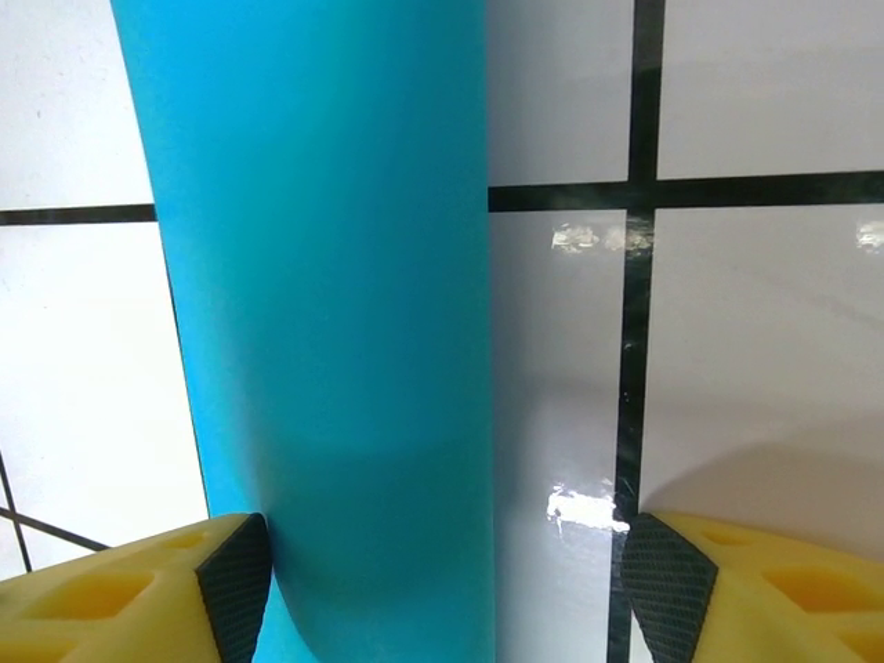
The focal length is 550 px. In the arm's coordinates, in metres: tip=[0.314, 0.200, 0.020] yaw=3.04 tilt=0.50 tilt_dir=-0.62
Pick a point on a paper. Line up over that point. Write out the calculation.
Paper: pixel (318, 276)
Spot straight below the gripper: (453, 538)
Offset right in the picture ≈ -0.016 m
Offset up in the picture ≈ 0.046 m
Picture right, in the arm's axes = (cos(yaw), sin(yaw)) = (cos(3.04), sin(3.04)) = (-0.995, 0.101)
Picture up, in the arm's axes = (-sin(yaw), cos(yaw)) = (-0.101, -0.995)
Move = offset right × picture right + offset up × picture up = -0.016 × (-0.995, 0.101) + 0.046 × (-0.101, -0.995) = (0.011, -0.047) m
Goal = tip + move = (0.314, 0.200) + (0.011, -0.047) = (0.325, 0.153) m
Distance to move = √(0.011² + (-0.047)²) = 0.048 m
Lined up already (within 0.02 m)? 0.048 ≥ 0.02, so no
